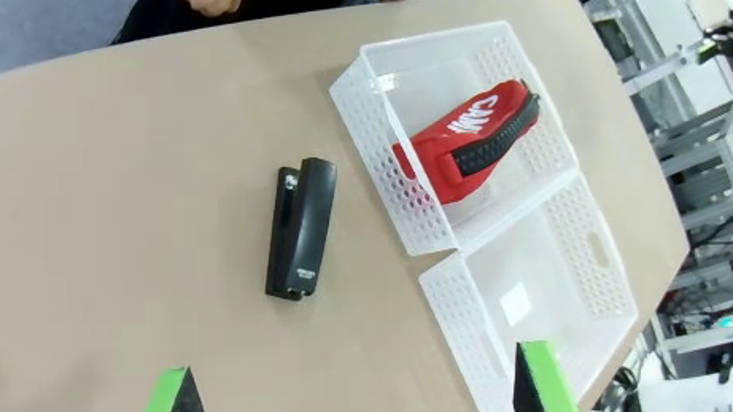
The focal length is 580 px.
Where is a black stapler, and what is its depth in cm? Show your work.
Location: (304, 201)
Opposite edges: (293, 300), (309, 158)
Size in pixels = sqrt((309 - 293)^2 + (300 - 158)^2) = 143 px
Real size: about 11.8 cm
Distance = focal length * real size / size in pixels = 580 * 11.8 / 143 = 47.9 cm
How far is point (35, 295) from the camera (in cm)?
37.9
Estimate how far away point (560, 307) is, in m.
0.688
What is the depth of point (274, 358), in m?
0.463
